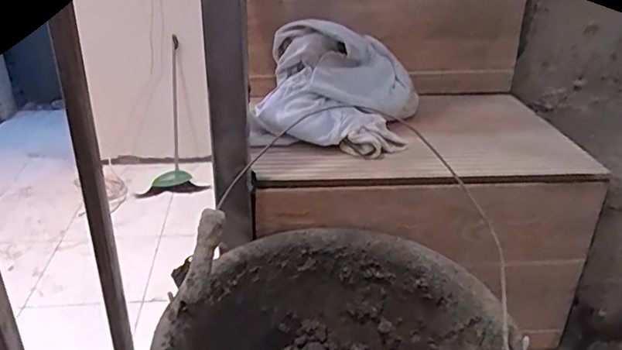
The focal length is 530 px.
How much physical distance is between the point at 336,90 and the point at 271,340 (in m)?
0.27

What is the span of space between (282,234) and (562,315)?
0.36m

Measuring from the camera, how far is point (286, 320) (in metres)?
0.54

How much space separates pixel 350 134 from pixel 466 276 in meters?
0.18

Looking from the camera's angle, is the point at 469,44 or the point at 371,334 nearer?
the point at 371,334

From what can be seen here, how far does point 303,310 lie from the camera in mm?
544

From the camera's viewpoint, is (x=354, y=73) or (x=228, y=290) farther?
(x=354, y=73)

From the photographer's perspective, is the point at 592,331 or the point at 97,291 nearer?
the point at 592,331

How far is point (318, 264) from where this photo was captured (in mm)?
528

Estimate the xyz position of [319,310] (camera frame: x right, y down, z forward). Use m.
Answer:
(0.009, 0.139, 0.548)

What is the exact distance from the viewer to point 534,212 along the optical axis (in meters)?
0.56

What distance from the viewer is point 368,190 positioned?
53.0cm

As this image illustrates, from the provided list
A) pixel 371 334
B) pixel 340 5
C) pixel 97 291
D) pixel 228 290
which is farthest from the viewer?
pixel 97 291

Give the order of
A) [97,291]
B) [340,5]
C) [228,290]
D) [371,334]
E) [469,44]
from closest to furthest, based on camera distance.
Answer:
1. [228,290]
2. [371,334]
3. [469,44]
4. [340,5]
5. [97,291]

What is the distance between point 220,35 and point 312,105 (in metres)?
0.18

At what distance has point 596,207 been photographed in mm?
593

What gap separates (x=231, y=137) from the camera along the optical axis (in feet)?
1.55

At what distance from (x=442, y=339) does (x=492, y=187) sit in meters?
0.16

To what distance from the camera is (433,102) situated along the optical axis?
0.70 m

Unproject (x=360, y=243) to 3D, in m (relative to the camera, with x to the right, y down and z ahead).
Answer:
(0.049, 0.067, 0.523)

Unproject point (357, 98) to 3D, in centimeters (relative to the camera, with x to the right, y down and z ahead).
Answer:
(5.2, -8.6, 60.1)

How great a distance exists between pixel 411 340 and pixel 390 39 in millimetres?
388

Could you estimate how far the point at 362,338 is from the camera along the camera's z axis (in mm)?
554
